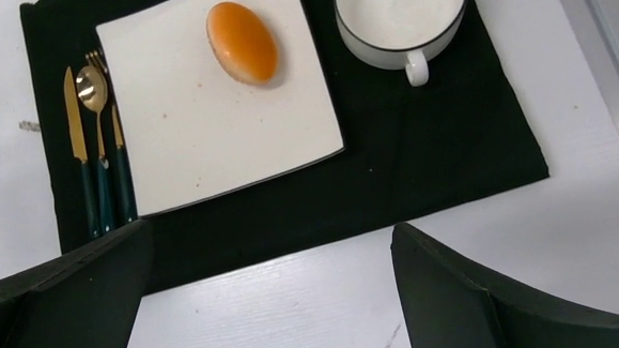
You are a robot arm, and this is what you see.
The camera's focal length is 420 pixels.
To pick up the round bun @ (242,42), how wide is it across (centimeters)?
5
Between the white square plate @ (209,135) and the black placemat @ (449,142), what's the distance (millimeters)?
221
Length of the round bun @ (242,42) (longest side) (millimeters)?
81
